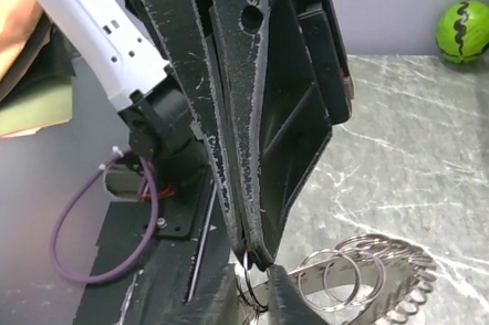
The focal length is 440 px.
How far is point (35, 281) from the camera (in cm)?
50.6
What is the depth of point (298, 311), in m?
0.100
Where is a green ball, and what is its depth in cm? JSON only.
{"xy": [466, 33], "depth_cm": 59.4}
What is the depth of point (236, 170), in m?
0.146
